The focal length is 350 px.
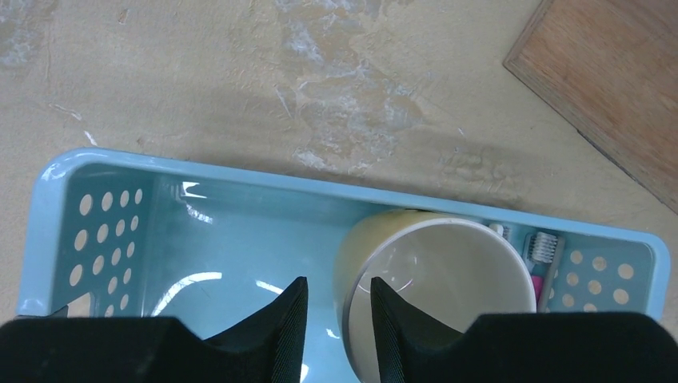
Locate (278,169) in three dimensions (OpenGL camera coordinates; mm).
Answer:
(-43, 17, -222)

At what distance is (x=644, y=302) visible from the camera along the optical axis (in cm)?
18.4

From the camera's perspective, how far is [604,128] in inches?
9.88

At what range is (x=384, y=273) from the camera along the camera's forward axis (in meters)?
0.215

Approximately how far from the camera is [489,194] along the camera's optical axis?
9.91 inches

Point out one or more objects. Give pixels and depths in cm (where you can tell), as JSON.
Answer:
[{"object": "yellow mug", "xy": [448, 271]}, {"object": "light-blue basket", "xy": [104, 223], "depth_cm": 15.6}]

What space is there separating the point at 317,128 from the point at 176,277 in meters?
0.128

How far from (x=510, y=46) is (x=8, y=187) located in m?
0.330

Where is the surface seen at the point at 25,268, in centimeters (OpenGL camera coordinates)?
(-11.6, -2.6, -12.5)

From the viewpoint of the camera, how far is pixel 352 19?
0.736ft

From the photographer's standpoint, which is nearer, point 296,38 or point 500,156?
point 296,38

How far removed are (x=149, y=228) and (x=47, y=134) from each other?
7.8 centimetres

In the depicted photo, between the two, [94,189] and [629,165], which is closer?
[94,189]

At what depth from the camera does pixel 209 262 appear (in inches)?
8.51

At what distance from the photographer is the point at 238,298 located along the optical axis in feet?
0.726

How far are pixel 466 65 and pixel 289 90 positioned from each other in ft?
0.408

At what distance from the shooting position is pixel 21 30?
7.52 inches

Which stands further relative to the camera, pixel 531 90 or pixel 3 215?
pixel 531 90
